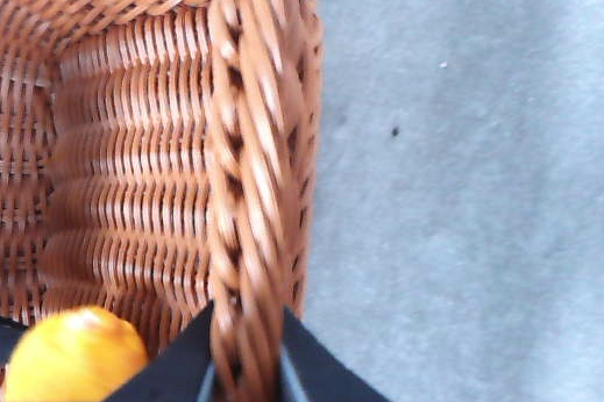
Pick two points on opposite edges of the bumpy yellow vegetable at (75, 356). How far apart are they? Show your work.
Real size ≈ 4.6 cm
Endpoints: (12, 356), (147, 356)
Apparent size = 147 - 12 = 135 px
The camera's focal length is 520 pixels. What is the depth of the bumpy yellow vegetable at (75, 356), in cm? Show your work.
Depth = focal length · real size / apparent size = 520 · 4.6 / 135 = 17.7 cm
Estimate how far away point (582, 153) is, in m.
0.193
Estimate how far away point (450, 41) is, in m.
0.218
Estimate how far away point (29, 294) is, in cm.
25.4
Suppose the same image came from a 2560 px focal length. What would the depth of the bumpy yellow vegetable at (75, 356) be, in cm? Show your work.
Depth = focal length · real size / apparent size = 2560 · 4.6 / 135 = 87.2 cm
